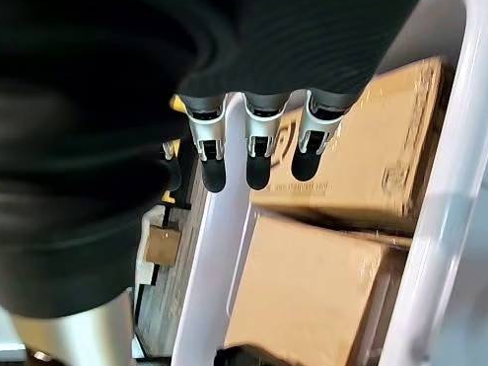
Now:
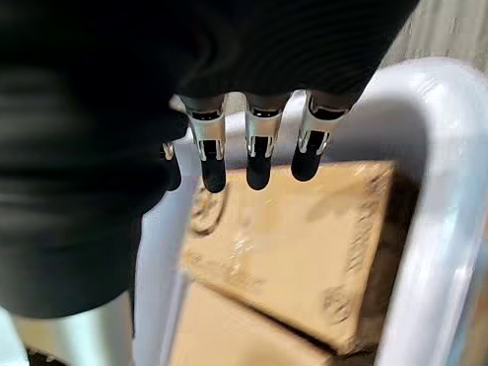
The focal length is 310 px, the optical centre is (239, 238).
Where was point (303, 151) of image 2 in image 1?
on the gripper
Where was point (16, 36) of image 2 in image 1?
on the gripper
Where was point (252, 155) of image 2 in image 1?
on the gripper
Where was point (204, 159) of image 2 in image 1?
on the gripper
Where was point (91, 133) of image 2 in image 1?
on the gripper
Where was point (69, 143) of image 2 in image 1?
on the gripper
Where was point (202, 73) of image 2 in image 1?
on the gripper
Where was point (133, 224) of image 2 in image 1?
on the gripper
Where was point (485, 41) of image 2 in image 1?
out of view
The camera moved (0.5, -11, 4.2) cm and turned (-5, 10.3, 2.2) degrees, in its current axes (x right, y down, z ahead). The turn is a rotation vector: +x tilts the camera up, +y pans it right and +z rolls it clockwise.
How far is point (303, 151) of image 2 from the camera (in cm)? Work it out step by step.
Same point in image 1: it moves with the camera, so can't triangulate
Depth ≈ 14.6 cm
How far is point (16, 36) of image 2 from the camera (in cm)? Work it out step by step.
Same point in image 1: it moves with the camera, so can't triangulate
Depth ≈ 3.6 cm
